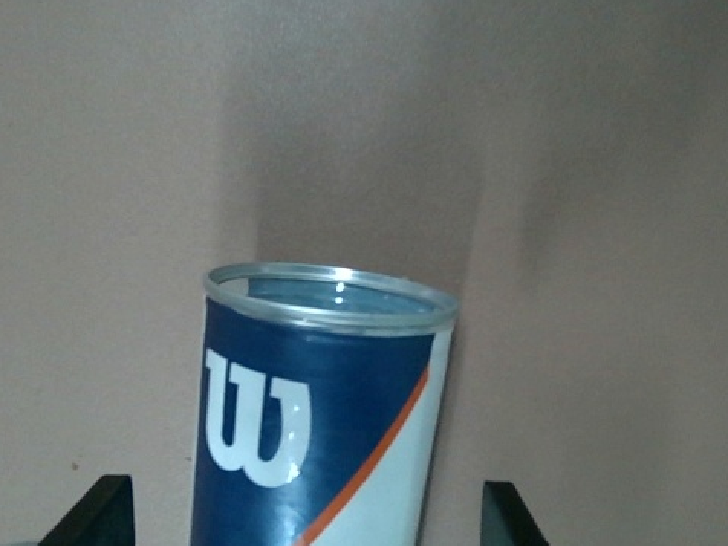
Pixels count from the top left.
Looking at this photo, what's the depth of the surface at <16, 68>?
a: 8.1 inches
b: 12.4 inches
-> a
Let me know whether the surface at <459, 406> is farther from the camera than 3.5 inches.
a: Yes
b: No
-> a
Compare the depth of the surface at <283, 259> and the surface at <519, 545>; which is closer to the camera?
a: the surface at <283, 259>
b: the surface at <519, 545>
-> b
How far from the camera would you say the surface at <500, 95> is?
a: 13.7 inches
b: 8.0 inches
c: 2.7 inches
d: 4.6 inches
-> b
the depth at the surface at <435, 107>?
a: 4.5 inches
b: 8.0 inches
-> b
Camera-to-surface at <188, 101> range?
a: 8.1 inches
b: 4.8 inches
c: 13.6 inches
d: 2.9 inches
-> a
